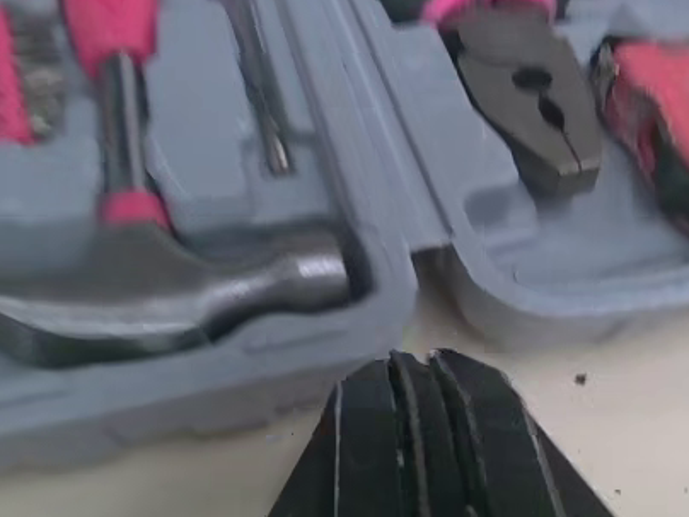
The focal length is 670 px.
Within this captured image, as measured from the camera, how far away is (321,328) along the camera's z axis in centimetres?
11.1

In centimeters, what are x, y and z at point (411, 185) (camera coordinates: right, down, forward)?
(1.3, -1.4, 13.2)

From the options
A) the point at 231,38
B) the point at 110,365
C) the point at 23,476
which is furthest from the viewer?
the point at 231,38

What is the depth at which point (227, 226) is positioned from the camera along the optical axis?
13.2 centimetres

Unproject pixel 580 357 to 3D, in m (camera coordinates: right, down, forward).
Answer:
(0.055, 0.023, 0.151)

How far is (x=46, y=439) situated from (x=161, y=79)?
80 mm

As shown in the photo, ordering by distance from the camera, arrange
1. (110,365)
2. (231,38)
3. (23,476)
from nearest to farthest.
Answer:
1. (110,365)
2. (23,476)
3. (231,38)

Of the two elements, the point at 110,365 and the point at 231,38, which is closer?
the point at 110,365

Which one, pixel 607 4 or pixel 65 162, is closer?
pixel 65 162

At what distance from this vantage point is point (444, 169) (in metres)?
0.135

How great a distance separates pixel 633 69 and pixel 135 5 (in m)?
0.116

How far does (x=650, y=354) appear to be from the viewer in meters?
0.151

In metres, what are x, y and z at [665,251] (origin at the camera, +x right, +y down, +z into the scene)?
(0.070, -0.001, 0.143)

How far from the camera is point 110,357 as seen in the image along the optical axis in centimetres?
11.2

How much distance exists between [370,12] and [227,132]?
49 mm

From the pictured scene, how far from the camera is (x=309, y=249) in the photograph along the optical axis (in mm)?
120

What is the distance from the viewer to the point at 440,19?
163 millimetres

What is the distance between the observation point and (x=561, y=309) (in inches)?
4.47

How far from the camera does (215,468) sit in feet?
0.414

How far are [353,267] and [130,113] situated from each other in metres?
0.060

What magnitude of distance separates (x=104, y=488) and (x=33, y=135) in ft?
0.235

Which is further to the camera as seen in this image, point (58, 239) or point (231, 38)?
point (231, 38)

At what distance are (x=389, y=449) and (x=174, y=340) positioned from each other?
55 mm
